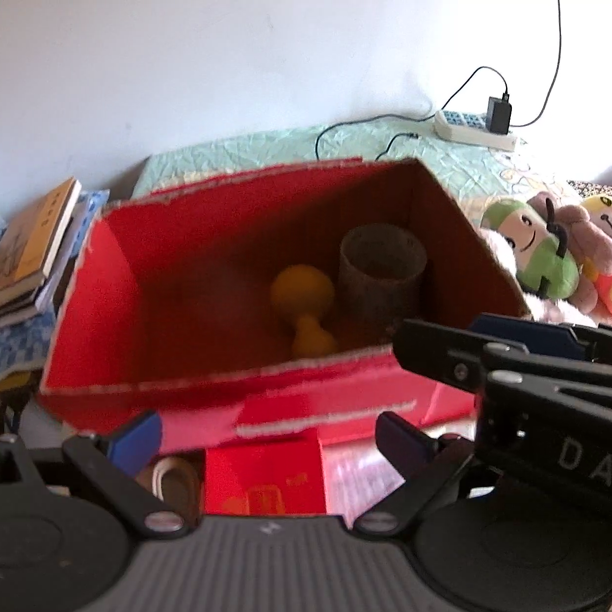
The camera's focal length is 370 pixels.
**Question:** Panning a tight window horizontally from the power strip toward the yellow gourd-shaped toy: is that a pan to the right or left?
**Answer:** left

**Question:** When passing the power strip over to the yellow gourd-shaped toy, does the object travel rightward in the photo?
**Answer:** no

**Question:** With y measured upward from the image's bottom edge, which of the power strip or the yellow gourd-shaped toy comes first when sorting by y ascending?
**Answer:** the yellow gourd-shaped toy

**Question:** Which is safer from a crop that removes the bottom part of the photo, the yellow gourd-shaped toy or the power strip?
**Answer:** the power strip

**Question:** Does the right half of the photo contain more or less of the open red box at (105, 305) than the left half?
**Answer:** less

**Question:** Which side of the frame, left or right, holds the open red box at (105, 305)?
**Answer:** left

